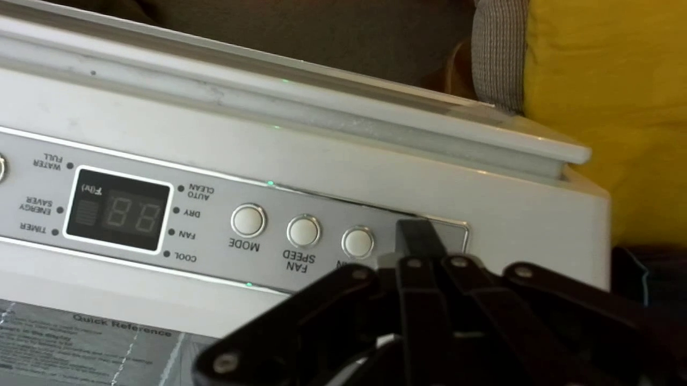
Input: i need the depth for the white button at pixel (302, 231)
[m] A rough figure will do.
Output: Roughly 0.18 metres.
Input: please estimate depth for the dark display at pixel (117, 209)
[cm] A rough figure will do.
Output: Roughly 18 centimetres.
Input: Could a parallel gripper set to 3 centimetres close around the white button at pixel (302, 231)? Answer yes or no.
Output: Yes.
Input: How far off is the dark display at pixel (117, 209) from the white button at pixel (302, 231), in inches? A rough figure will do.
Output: Roughly 3 inches.
